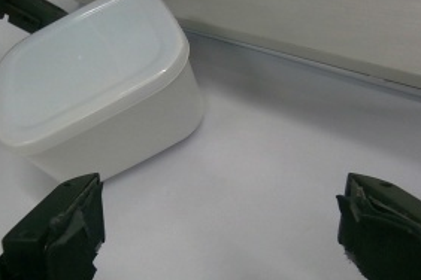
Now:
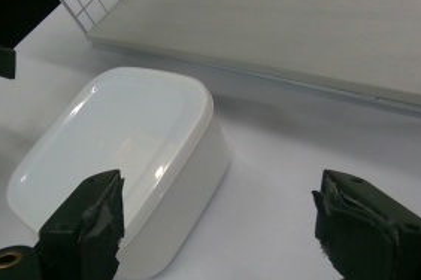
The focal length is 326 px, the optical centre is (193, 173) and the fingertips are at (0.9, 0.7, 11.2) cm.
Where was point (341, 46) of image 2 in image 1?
[349, 24]
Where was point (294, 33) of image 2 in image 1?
[298, 6]
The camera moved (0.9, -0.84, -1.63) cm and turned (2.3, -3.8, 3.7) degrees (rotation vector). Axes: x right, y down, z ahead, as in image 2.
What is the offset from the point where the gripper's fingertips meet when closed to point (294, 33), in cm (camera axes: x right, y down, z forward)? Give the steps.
Same point in image 1: (298, 6)
Lens distortion: small
Without the rotation = (298, 6) rotated by (-2.3, 3.8, -3.7) degrees = (309, 12)
Shift in y = 12 - 33 = -21 px
Pixels from centre = 12 - 173 = -161 px
Depth = (focal length · move down - pixels from centre · move ahead) / shift = (326 · (-0.84) - (-161) · (-1.63)) / (-21) = (-273.84 - 262.43) / (-21) = -536.27 / (-21) = 25.5 cm
Right of the camera ≈ 8.0 cm
Down from the camera ≈ -11.1 cm
From the fingertips = (right, down, depth) - fingertips = (8.0, -11.1, 25.5) - (0.9, 0.7, 11.2) = (7.1, -11.8, 14.3) cm
Between the fingers? no
